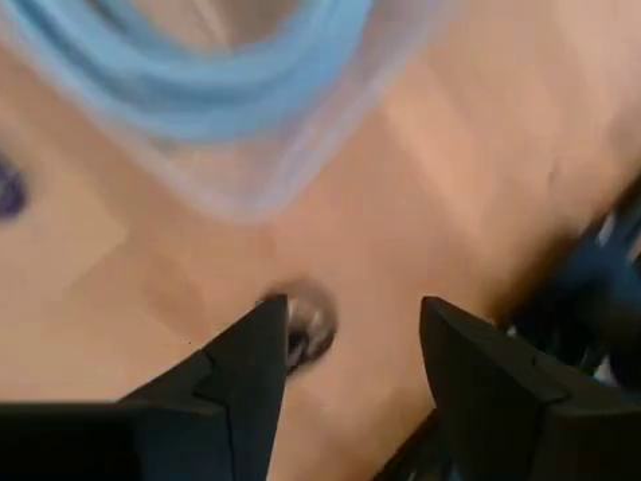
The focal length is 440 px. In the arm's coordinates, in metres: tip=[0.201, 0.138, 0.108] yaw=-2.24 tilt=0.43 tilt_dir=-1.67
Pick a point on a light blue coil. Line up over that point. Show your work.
Light blue coil: pixel (190, 96)
Where the gripper would land: (250, 246)
Gap right in the image ≈ -0.029 m
Gap up in the image ≈ 0.069 m
Image right, in the arm's axes = (cos(yaw), sin(yaw)) = (cos(-2.24), sin(-2.24)) = (-0.620, -0.784)
Image up, in the arm's axes = (-sin(yaw), cos(yaw)) = (0.784, -0.620)
Move = gap right × image right + gap up × image up = -0.029 × (-0.620, -0.784) + 0.069 × (0.784, -0.620) = (0.072, -0.020) m
Target = tip + move = (0.201, 0.138) + (0.072, -0.020) = (0.273, 0.118) m
Length of the move = √(0.072² + (-0.020)²) = 0.075 m
Lined up to begin with (within 0.02 m)? 0.075 ≥ 0.02, so no
